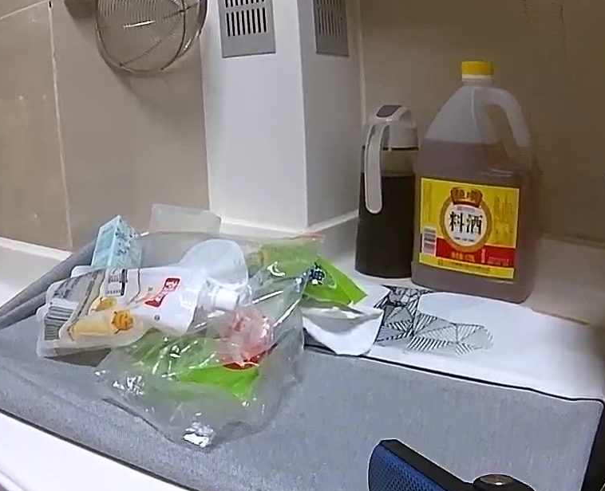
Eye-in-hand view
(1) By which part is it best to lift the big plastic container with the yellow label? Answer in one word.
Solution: Handle
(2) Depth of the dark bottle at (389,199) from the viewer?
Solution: The camera is 25.5 inches from the dark bottle at (389,199).
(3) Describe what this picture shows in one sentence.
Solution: A kitchen counter holds a grey mat with a pile of plastic packaging on it, with a dark bottle and a large plastic jug standing behind near the tiled wall.
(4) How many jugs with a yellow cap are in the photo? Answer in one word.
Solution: One
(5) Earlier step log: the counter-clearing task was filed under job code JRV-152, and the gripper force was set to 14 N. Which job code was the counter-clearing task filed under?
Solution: The counter-clearing task was filed under job code JRV-152.
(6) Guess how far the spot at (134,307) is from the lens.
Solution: Maybe 15.6 inches.
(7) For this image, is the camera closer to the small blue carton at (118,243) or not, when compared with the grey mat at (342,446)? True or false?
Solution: false
